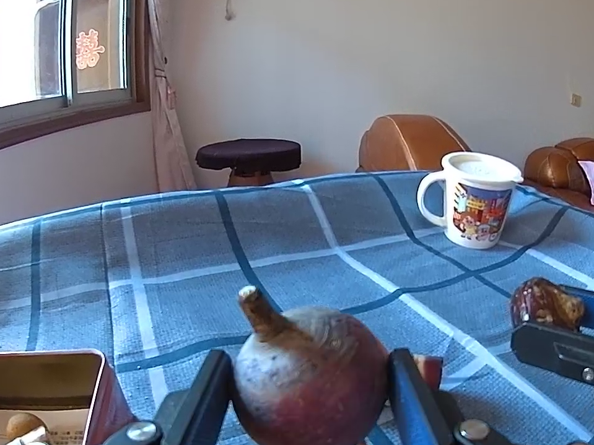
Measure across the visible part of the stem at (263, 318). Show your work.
Physical size: about 1.6 cm
Endpoints: (237, 294), (279, 334)
Size in pixels = sqrt((279 - 237)^2 + (334 - 294)^2) = 58 px
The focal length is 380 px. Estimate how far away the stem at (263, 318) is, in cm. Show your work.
Distance from the camera = focal length * physical size / size in pixels = 380 * 1.6 / 58 = 10.5 cm
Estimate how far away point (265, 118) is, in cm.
235.3
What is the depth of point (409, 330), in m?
0.28
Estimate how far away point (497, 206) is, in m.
0.39
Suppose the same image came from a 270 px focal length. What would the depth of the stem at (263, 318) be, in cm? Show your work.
Distance from the camera = focal length * physical size / size in pixels = 270 * 1.6 / 58 = 7.4 cm
